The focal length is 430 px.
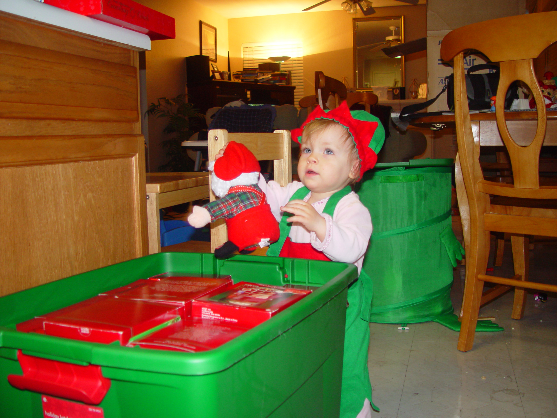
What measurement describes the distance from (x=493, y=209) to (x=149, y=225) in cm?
116

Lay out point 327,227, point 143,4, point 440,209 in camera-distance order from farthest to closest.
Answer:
1. point 143,4
2. point 440,209
3. point 327,227

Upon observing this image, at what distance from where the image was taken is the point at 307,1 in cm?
627

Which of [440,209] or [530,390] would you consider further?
[440,209]

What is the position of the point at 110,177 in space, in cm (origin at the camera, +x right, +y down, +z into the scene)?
(-39, -7, 100)

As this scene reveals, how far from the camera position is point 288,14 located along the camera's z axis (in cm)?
689

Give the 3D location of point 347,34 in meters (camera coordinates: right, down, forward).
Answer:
(1.06, -2.67, 6.63)

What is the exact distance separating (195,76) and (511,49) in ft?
16.4

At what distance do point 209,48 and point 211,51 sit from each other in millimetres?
58

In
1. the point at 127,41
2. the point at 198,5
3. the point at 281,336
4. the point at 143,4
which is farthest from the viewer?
the point at 198,5

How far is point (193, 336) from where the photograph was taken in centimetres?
56

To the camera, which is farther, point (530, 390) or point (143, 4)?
point (143, 4)

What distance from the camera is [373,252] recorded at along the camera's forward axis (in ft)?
5.17

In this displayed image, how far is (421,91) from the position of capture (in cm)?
545

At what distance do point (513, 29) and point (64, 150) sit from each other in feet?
3.86

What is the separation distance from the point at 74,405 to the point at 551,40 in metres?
1.33

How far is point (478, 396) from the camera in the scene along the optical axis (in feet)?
3.72

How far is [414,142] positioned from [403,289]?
3.82 feet

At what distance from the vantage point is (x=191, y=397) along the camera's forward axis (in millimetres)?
426

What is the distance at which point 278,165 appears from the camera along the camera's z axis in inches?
53.2

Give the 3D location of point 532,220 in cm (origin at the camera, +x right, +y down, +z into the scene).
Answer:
(74, 3, 126)

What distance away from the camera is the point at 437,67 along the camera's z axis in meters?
2.88

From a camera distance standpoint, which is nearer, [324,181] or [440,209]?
[324,181]
